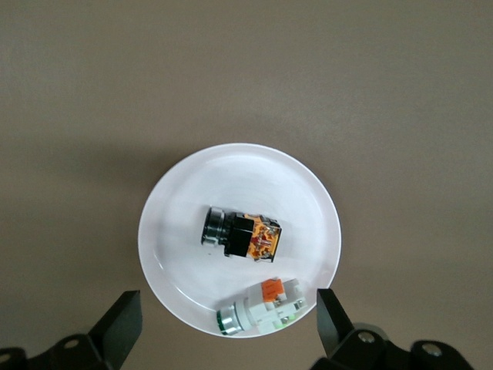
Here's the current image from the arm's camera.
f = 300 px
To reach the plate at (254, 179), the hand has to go right.
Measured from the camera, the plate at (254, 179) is 0.279 metres away.
